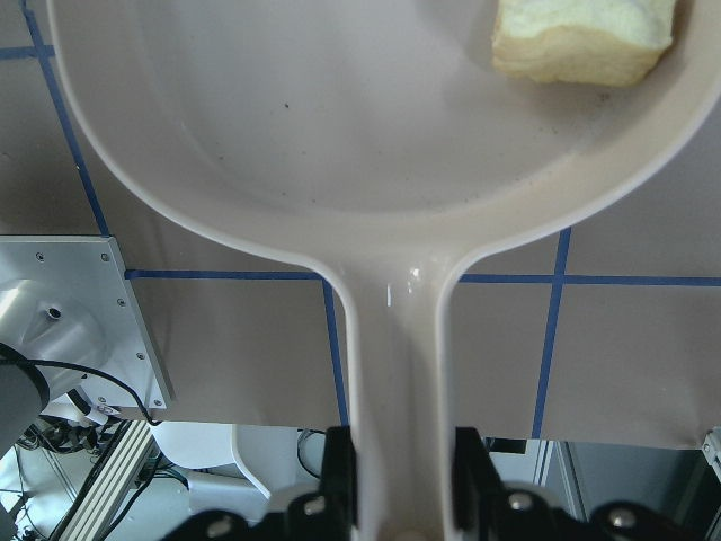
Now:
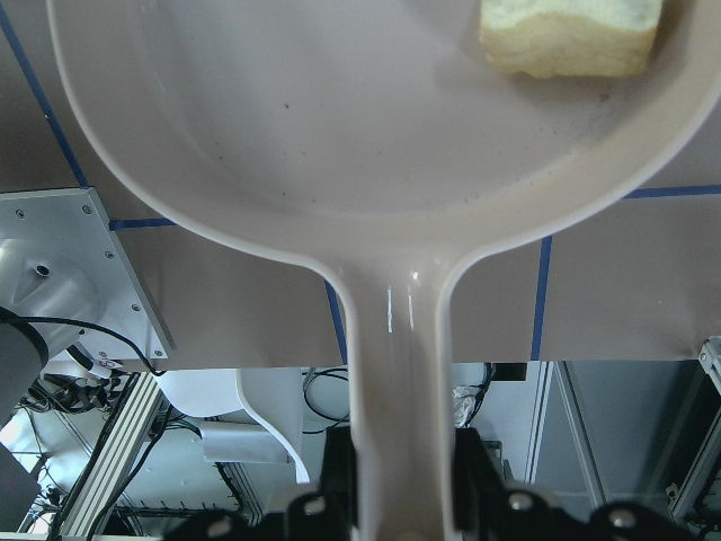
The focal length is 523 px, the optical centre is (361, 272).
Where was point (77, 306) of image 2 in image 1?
[83, 350]
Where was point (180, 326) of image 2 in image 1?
[182, 377]
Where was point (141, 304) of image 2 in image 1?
[146, 353]
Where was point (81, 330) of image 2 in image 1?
[84, 375]
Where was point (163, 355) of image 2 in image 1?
[162, 405]
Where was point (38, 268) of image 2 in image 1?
[50, 311]
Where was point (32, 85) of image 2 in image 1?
[68, 138]
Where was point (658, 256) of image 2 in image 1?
[662, 343]
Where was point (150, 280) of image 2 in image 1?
[158, 329]
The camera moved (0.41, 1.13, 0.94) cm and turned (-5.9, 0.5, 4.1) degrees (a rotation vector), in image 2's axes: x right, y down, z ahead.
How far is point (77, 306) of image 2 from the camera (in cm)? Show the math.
Match in image 1: (83, 350)
Lens distortion: small
Corrected for the turn = (83, 350) rotated by (5.9, -0.5, -4.1) degrees = (85, 315)
Parallax in y = 315 − 306 = 9 px, too small to triangulate
Estimated depth ≈ 60.0 cm
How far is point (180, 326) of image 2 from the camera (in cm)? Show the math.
Match in image 1: (182, 377)
Lens distortion: small
Corrected for the turn = (182, 377) rotated by (5.9, -0.5, -4.1) degrees = (186, 335)
Parallax in y = 335 − 326 = 9 px, too small to triangulate
Estimated depth ≈ 63.1 cm
